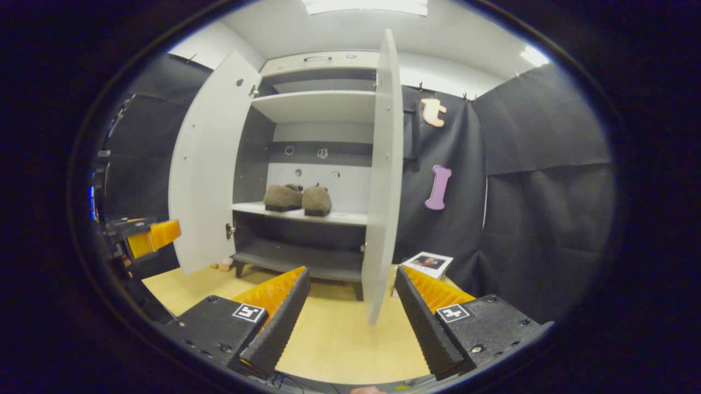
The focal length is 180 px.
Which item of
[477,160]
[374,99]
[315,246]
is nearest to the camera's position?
[374,99]

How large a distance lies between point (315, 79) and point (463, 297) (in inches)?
32.94

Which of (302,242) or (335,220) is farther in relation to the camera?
(302,242)

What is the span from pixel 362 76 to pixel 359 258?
81.6 centimetres

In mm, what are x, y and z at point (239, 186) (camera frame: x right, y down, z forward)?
(-415, -63, 555)

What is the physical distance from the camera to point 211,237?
0.403m

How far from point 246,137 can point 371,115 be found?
504 mm

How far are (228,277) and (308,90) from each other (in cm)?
99.2

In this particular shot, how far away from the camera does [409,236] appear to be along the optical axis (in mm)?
1012

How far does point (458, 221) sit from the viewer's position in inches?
38.00

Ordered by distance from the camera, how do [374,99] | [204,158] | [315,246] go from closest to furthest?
[204,158] < [374,99] < [315,246]

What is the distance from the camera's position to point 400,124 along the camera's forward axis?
22.5cm

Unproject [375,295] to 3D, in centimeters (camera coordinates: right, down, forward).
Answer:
(3.9, 16.9, 23.9)

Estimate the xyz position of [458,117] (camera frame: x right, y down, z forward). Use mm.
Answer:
(739, -660, 915)

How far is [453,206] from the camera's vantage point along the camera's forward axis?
0.966 meters

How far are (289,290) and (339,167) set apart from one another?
68.9 centimetres

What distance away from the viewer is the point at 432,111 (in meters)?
0.945

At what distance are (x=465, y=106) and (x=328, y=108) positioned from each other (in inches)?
41.03

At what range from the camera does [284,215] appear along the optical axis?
0.483 meters

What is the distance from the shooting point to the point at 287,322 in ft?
0.246

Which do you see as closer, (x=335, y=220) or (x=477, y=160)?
(x=335, y=220)

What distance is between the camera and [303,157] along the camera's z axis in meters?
0.760

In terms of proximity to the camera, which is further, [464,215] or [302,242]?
[464,215]
